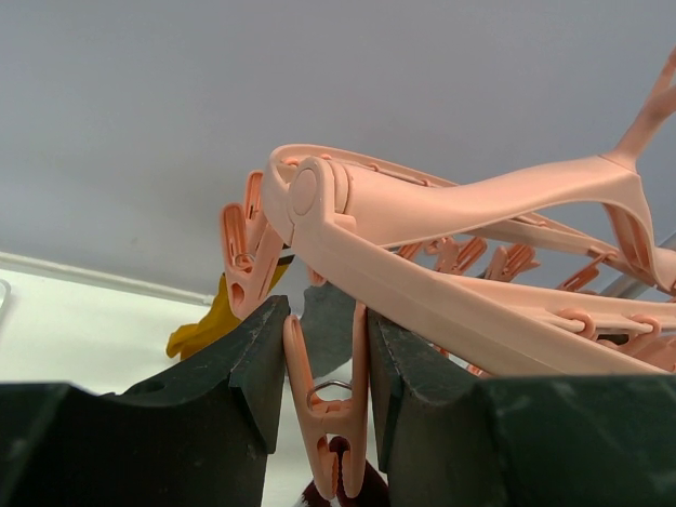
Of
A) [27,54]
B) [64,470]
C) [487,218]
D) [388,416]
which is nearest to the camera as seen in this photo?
[64,470]

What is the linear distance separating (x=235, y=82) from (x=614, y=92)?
1.337ft

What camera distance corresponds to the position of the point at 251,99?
0.401 meters

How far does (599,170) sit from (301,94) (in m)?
0.277

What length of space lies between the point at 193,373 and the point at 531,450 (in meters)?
0.068

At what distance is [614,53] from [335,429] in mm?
494

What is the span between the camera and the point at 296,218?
0.456ft

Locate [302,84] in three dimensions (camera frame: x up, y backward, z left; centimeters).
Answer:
(15.8, -40.0, 3.4)

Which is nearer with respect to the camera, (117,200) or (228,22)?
(228,22)

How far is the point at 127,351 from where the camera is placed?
1.442 ft

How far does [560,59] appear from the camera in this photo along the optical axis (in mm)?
428

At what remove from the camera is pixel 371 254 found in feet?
0.399

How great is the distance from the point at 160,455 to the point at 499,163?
50.8 centimetres

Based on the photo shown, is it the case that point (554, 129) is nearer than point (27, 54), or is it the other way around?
point (27, 54)

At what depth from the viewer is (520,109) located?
17.91 inches

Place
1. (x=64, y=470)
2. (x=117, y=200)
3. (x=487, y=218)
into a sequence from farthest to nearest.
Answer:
(x=117, y=200) → (x=487, y=218) → (x=64, y=470)

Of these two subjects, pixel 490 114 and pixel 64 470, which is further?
pixel 490 114

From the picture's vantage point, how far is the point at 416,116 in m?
0.440

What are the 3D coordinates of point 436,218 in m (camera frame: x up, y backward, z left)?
(0.013, -0.160, -0.037)

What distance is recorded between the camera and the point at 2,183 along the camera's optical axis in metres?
0.411

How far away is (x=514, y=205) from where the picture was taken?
0.175 metres

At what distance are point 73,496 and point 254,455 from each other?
6.2 centimetres

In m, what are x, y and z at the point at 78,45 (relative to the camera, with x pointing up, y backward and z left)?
(0.169, -0.347, 0.212)
